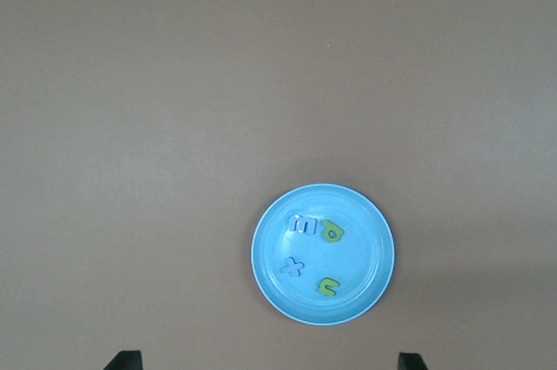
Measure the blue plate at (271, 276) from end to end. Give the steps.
True size ≈ 20.0 cm
Endpoints: (251, 254), (394, 254)
Size in pixels = 394 − 251 = 143 px
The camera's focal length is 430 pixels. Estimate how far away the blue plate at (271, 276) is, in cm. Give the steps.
Distance = focal length × true size / size in pixels = 430 × 20.0 / 143 = 60.1 cm
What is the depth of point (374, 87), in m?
0.62
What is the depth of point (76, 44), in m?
0.62
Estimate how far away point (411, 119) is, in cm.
61.9
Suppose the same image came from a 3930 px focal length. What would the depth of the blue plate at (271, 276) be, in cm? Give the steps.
Distance = focal length × true size / size in pixels = 3930 × 20.0 / 143 = 549.7 cm
